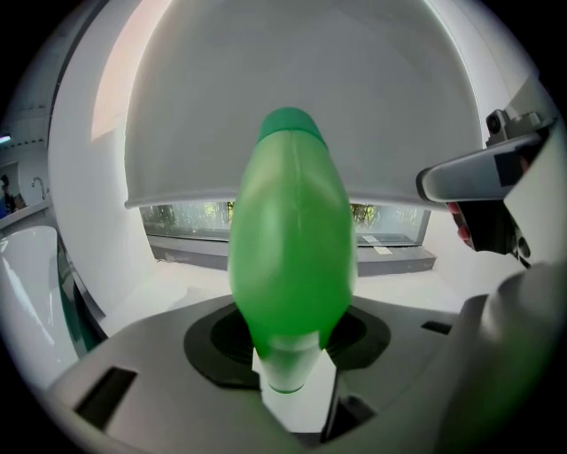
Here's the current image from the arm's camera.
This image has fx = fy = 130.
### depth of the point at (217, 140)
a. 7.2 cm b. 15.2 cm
b. 15.2 cm

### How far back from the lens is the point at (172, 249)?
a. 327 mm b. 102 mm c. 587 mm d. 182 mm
a. 327 mm

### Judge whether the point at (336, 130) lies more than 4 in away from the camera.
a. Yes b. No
a. Yes

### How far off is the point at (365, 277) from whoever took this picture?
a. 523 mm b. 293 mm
b. 293 mm

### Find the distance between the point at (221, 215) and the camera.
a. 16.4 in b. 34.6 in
a. 16.4 in

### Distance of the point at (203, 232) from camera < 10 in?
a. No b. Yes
a. No

